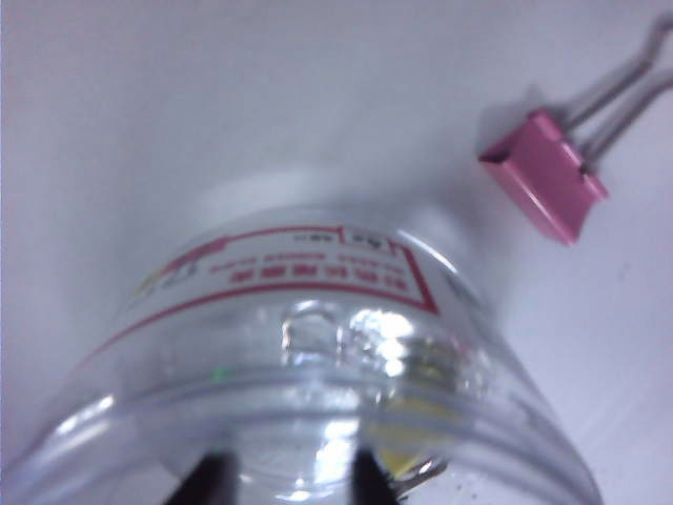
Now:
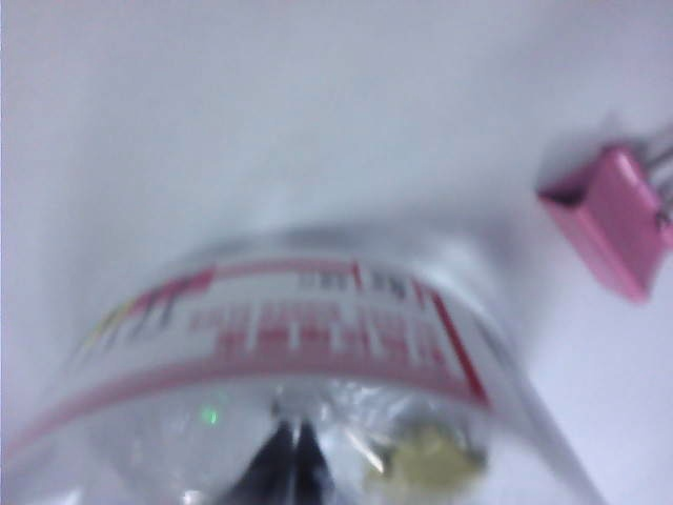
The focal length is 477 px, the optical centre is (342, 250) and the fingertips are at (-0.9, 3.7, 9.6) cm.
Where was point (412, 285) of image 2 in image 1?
[386, 241]
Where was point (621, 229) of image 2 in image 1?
[548, 183]
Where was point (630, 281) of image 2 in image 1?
[561, 227]
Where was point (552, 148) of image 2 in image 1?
[486, 118]
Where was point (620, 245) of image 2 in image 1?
[550, 197]
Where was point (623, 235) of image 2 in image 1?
[551, 188]
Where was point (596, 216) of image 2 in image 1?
[523, 171]
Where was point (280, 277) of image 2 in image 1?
[279, 236]
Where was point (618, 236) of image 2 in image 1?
[546, 188]
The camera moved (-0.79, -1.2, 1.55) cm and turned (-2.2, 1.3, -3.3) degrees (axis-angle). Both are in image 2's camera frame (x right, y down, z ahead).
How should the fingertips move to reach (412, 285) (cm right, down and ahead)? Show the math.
Match in image 1: (386, 241)
Lens distortion: small
Corrected for the turn = (386, 241) rotated by (2.2, -1.3, 3.3) degrees = (376, 225)
Disparity in y = 225 - 285 = -60 px
Pixels from centre = 225 - 250 = -25 px
Depth = (focal length · move down - pixels from centre · move ahead) / disparity = (477 · (-1.2) - (-25) · 1.55) / (-60) = (-572.4 - (-38.75)) / (-60) = -533.65 / (-60) = 8.9 cm
Right of the camera = (x - centre x) · depth / focal length = (412 - 342) · 8.9 / 477 = 1.3 cm
Down from the camera = (y - centre y) · depth / focal length = (285 - 250) · 8.9 / 477 = 0.7 cm
From the fingertips = (right, down, depth) - fingertips = (1.3, 0.7, 8.9) - (-0.9, 3.7, 9.6) = (2.2, -3.0, -0.7) cm
Would the fingertips close on that exact spot? no
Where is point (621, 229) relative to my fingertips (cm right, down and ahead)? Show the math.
Match in image 1: (548, 183)
Lens distortion: small
Corrected for the turn = (548, 183) rotated by (2.2, -1.3, 3.3) degrees = (540, 177)
Disparity in x = 540 - 621 = -81 px
Pixels from centre = 540 - 342 = 198 px
Depth = (focal length · move right - pixels from centre · move ahead) / disparity = (477 · (-0.79) - 198 · 1.55) / (-81) = (-376.83 - 306.9) / (-81) = -683.73 / (-81) = 8.4 cm
Right of the camera = (x - centre x) · depth / focal length = (621 - 342) · 8.4 / 477 = 4.9 cm
Down from the camera = (y - centre y) · depth / focal length = (229 - 250) · 8.4 / 477 = -0.4 cm
From the fingertips = (right, down, depth) - fingertips = (4.9, -0.4, 8.4) - (-0.9, 3.7, 9.6) = (5.8, -4.1, -1.2) cm
Would the fingertips close on that exact spot? no
